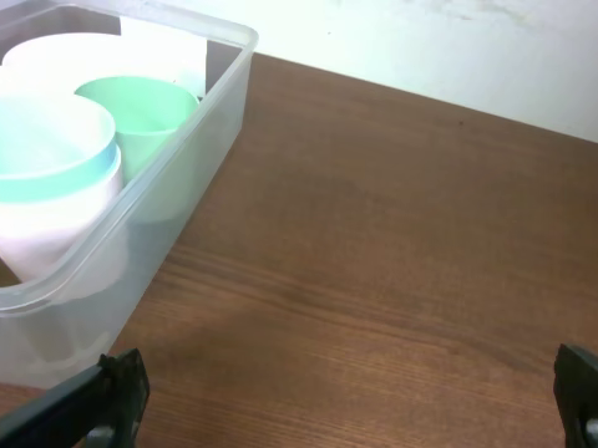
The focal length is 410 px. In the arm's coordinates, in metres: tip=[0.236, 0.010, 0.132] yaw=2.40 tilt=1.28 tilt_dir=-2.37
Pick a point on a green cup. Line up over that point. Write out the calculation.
Green cup: pixel (150, 105)
Going straight down, the gripper lands: below the picture
Gap right in the picture ~ -0.126 m
Gap up in the picture ~ 0.219 m
Picture right, in the arm's axes = (cos(yaw), sin(yaw)) = (cos(2.40), sin(2.40)) = (-0.737, 0.675)
Picture up, in the arm's axes = (-sin(yaw), cos(yaw)) = (-0.675, -0.737)
Move = gap right * picture right + gap up * picture up = -0.126 * (-0.737, 0.675) + 0.219 * (-0.675, -0.737) = (-0.055, -0.246) m
New position = tip + move = (0.236, 0.010) + (-0.055, -0.246) = (0.181, -0.236) m
Length of the move = sqrt((-0.055)**2 + (-0.246)**2) = 0.252 m
Lined up to begin with (within 0.02 m)? 0.252 >= 0.02, so no
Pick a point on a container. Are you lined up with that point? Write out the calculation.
Container: pixel (34, 329)
Going straight down, the gripper lands: below the picture
Gap right in the picture ~ -0.110 m
Gap up in the picture ~ 0.042 m
Picture right, in the arm's axes = (cos(yaw), sin(yaw)) = (cos(2.40), sin(2.40)) = (-0.737, 0.675)
Picture up, in the arm's axes = (-sin(yaw), cos(yaw)) = (-0.675, -0.737)
Move = gap right * picture right + gap up * picture up = -0.110 * (-0.737, 0.675) + 0.042 * (-0.675, -0.737) = (0.053, -0.105) m
New position = tip + move = (0.236, 0.010) + (0.053, -0.105) = (0.289, -0.095) m
Length of the move = sqrt(0.053**2 + (-0.105)**2) = 0.118 m
Lined up (within 0.02 m)? 0.118 >= 0.02, so no
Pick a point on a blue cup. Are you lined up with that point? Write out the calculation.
Blue cup: pixel (30, 142)
Going straight down, the gripper lands: below the picture
Gap right in the picture ~ -0.164 m
Gap up in the picture ~ 0.145 m
Picture right, in the arm's axes = (cos(yaw), sin(yaw)) = (cos(2.40), sin(2.40)) = (-0.737, 0.675)
Picture up, in the arm's axes = (-sin(yaw), cos(yaw)) = (-0.675, -0.737)
Move = gap right * picture right + gap up * picture up = -0.164 * (-0.737, 0.675) + 0.145 * (-0.675, -0.737) = (0.023, -0.218) m
New position = tip + move = (0.236, 0.010) + (0.023, -0.218) = (0.259, -0.208) m
Length of the move = sqrt(0.023**2 + (-0.218)**2) = 0.219 m
Lined up (within 0.02 m)? 0.219 >= 0.02, so no
